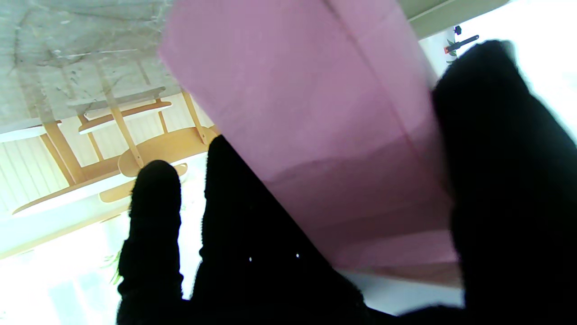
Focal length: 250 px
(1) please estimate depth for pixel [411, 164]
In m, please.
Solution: 0.063 m
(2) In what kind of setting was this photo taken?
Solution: Indoors, in a room with wooden seating
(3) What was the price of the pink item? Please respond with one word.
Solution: Unknown
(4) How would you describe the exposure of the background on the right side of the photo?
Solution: Very bright and overexposed
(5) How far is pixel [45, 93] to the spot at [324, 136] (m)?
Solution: 0.341 m
